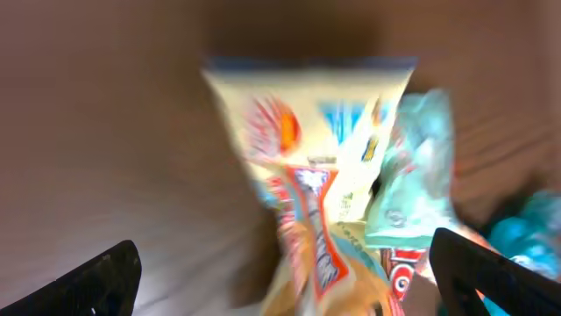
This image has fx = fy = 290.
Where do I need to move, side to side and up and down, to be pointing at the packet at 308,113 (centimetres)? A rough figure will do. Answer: 2 centimetres to the right, 2 centimetres up
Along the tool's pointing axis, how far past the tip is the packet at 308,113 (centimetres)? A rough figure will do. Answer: 11 centimetres
